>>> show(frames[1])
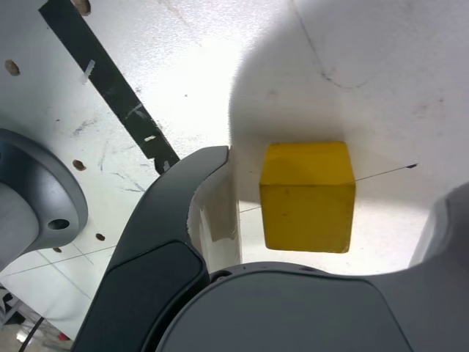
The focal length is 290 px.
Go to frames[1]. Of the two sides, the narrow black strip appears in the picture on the left.
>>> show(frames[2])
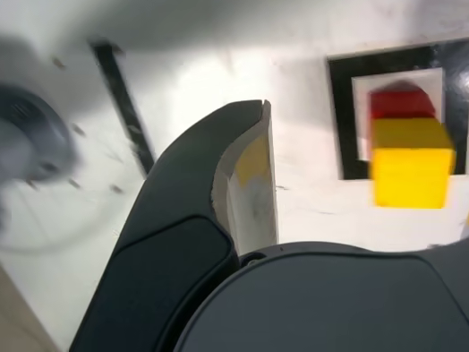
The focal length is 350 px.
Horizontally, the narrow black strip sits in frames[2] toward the left.
